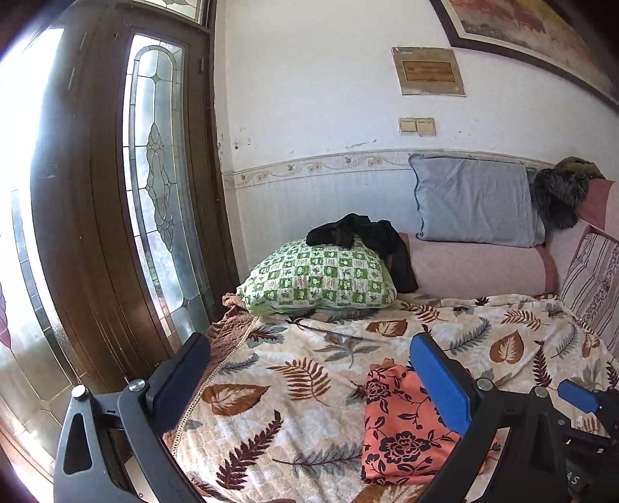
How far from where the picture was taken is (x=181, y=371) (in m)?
0.078

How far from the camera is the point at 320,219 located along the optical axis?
46.52 inches

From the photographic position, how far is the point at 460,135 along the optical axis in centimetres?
80.1

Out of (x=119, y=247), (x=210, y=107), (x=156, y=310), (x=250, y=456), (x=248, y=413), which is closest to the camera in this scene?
(x=250, y=456)

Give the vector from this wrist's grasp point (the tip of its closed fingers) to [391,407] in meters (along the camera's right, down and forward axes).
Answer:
(0.150, 0.221, 0.226)

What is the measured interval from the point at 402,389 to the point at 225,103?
61.50 inches

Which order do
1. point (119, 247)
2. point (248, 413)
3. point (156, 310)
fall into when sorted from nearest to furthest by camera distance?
point (248, 413) < point (119, 247) < point (156, 310)

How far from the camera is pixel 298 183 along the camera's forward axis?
115.6cm

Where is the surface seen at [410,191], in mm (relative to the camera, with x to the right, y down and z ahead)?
(465, -339, 975)

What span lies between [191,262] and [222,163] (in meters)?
0.571

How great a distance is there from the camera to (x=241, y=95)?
107.5 centimetres

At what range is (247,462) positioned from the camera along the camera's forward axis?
1.017ft

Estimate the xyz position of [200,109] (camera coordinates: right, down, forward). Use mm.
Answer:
(-579, -840, 974)

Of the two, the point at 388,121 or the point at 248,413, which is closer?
the point at 248,413

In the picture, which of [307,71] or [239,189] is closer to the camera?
[307,71]

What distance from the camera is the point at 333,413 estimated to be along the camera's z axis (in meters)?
0.415

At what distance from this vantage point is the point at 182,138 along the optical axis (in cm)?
91.2

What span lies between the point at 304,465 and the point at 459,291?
2.486 ft

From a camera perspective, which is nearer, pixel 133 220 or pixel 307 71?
pixel 133 220

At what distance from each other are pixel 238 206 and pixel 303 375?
42.54 inches

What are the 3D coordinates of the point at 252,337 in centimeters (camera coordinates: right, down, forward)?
(-17.8, 22.3, 71.2)

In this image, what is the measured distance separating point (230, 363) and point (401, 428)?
1.515ft

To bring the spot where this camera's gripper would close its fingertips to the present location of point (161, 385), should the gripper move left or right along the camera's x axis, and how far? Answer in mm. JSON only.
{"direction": "left", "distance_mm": 53}

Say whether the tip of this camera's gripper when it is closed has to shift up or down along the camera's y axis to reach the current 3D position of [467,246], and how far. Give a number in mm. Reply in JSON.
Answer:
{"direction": "up", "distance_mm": 113}

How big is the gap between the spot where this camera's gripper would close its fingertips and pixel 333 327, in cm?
58.3

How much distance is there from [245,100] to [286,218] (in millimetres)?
756

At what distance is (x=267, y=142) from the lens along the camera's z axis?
44.72 inches
